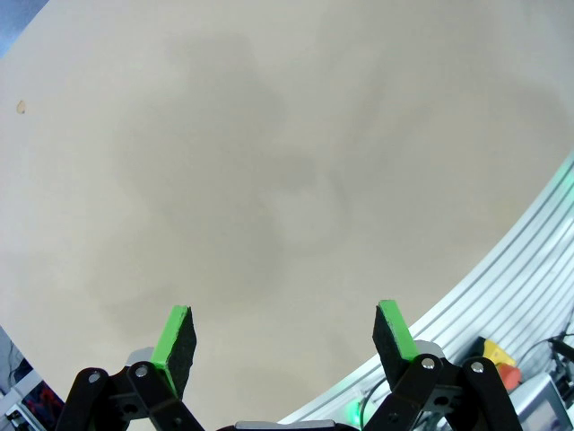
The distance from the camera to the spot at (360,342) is 0.323 m.
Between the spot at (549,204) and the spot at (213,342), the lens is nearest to the spot at (213,342).
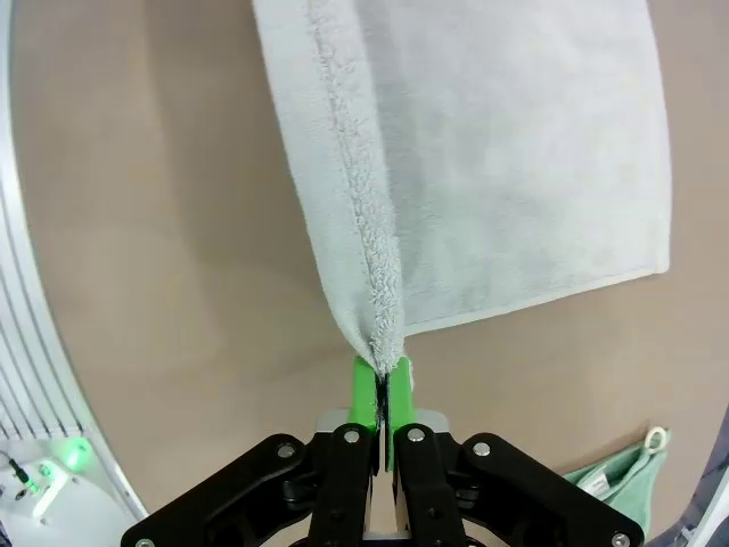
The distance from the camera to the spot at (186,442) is 0.244 m.
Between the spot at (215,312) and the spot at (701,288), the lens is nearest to the spot at (215,312).
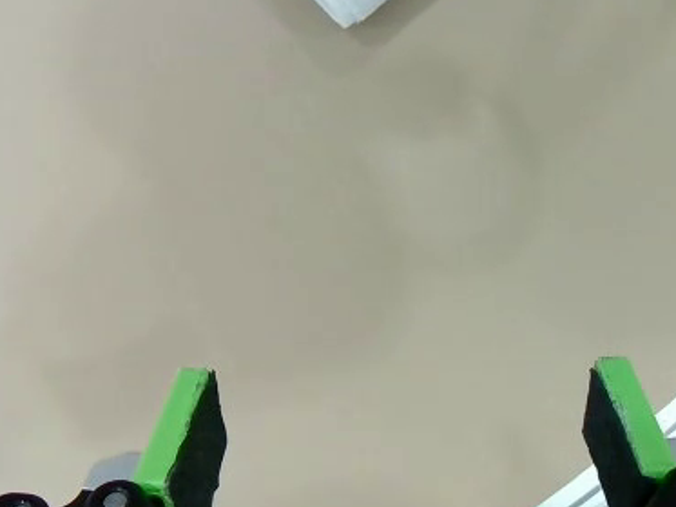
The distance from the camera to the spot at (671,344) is 0.307 m.
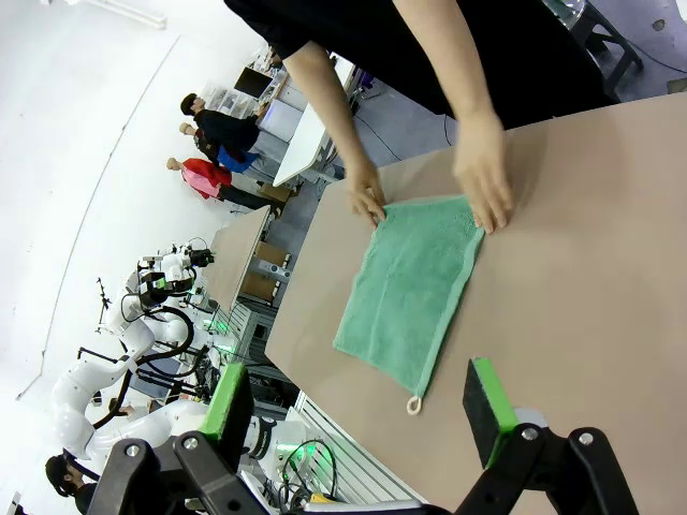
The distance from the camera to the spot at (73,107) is 4.023 m.
